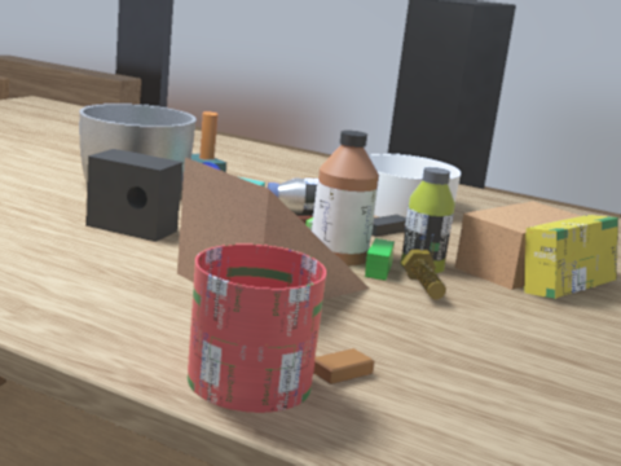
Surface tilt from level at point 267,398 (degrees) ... 89°
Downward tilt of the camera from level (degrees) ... 17°
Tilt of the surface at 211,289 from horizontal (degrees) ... 90°
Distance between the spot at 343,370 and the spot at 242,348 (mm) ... 111 millimetres
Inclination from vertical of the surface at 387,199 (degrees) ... 1°
